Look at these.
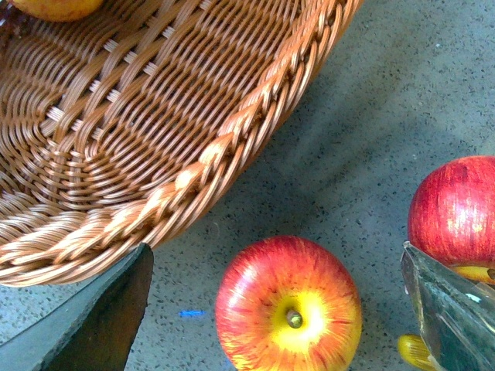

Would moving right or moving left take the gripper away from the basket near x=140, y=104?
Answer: right
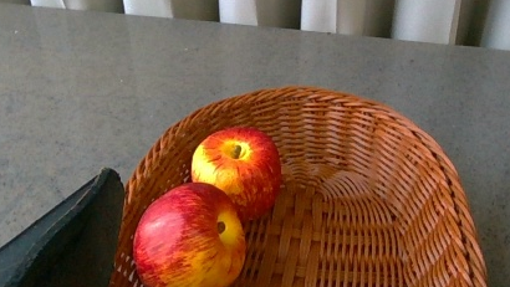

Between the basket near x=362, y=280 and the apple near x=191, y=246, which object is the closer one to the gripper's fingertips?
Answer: apple
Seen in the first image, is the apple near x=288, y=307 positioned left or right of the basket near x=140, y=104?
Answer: right
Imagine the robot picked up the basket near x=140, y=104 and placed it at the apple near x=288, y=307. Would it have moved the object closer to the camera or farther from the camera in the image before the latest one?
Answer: closer
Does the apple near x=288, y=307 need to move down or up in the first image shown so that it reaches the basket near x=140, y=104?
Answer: up
